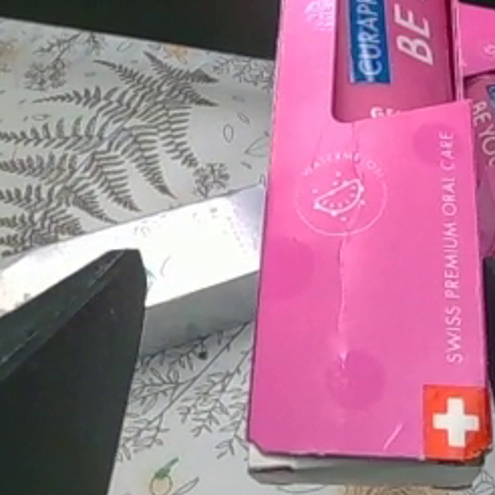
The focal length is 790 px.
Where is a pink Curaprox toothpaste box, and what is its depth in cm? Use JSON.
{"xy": [369, 377], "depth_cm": 11.8}
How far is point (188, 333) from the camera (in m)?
0.326
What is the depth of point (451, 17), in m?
0.164
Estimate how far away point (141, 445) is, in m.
0.303
